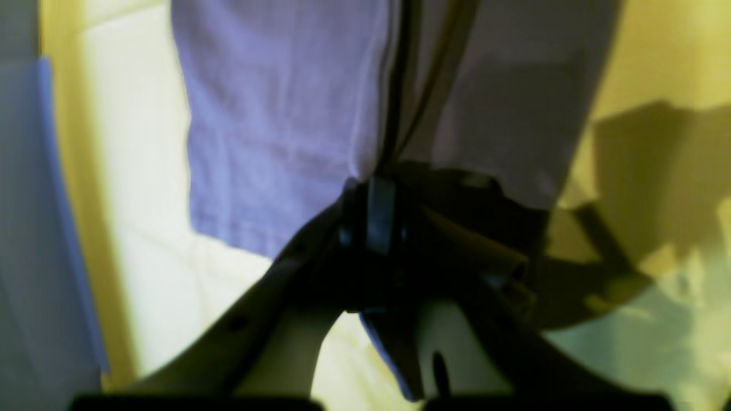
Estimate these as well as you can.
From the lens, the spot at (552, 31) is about 11.9 centimeters away.
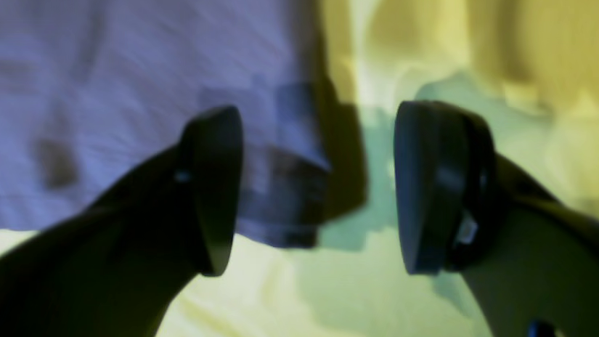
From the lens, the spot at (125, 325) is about 7.5 centimeters away.
